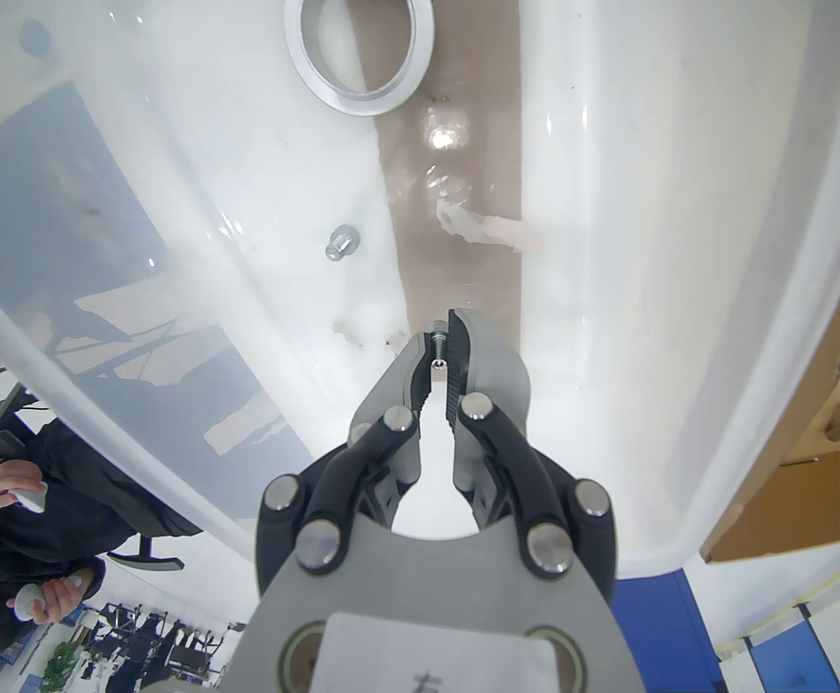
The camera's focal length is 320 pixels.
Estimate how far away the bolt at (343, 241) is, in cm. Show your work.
True size ≈ 2.0 cm
Opposite edges: (327, 258), (356, 229)
Size in pixels = √((356 - 327)² + (258 - 229)²) = 41 px
Depth = focal length · true size / size in pixels = 320 · 2.0 / 41 = 15.6 cm
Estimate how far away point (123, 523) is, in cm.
70.2
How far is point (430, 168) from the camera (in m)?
0.133
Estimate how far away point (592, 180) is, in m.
0.134
